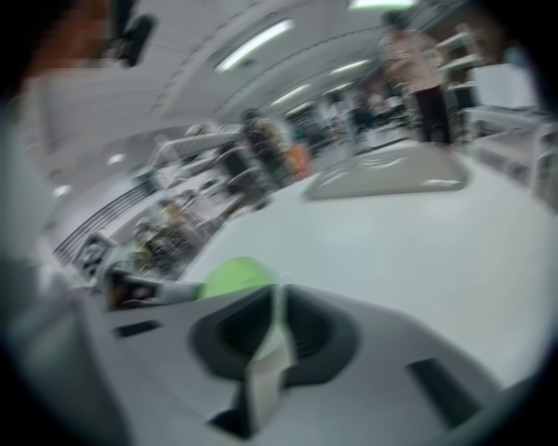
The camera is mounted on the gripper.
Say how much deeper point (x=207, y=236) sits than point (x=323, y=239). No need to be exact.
Point (x=207, y=236) is 191 cm farther back.
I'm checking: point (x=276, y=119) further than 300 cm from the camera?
yes
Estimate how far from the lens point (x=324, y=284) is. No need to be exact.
Its depth is about 14 cm.
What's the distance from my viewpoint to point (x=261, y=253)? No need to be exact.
I'd say 26 cm.
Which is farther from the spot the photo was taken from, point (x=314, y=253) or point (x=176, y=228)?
Point (x=176, y=228).
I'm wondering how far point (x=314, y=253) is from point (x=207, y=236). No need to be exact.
Estimated: 232 cm.
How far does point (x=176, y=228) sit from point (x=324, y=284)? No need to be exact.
Straight line: 470 cm.
